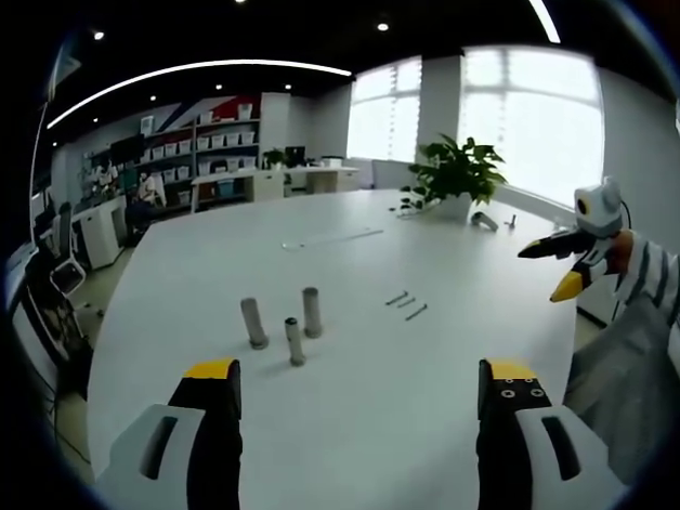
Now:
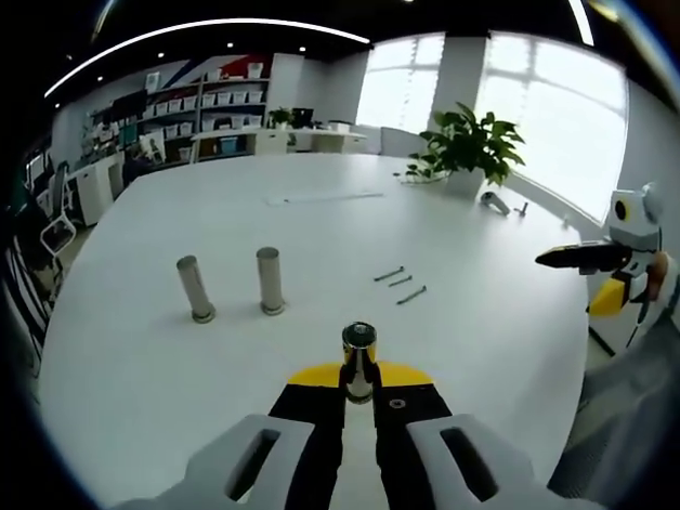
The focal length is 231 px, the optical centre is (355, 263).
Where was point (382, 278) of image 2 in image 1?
[392, 302]
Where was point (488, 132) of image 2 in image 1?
[470, 156]
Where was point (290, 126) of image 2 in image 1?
[285, 165]
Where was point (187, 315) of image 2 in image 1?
[245, 344]
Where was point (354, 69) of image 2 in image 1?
[339, 103]
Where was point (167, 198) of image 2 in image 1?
[190, 247]
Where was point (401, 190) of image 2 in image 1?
[398, 223]
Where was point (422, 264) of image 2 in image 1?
[423, 285]
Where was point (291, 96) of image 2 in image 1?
[282, 135]
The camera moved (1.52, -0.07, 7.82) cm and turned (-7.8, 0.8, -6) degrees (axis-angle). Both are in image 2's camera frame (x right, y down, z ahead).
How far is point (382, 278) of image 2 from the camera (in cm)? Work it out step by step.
Same point in image 1: (392, 302)
Lens distortion: small
Without the rotation = (392, 302) rotated by (7.8, -0.8, 6) degrees = (386, 274)
Parallax in x = 386 - 382 = 4 px, too small to triangulate
Estimated depth: about 28.4 cm
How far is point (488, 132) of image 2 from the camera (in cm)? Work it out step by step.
Same point in image 1: (470, 156)
Lens distortion: too large to triangulate
Estimated depth: about 64.9 cm
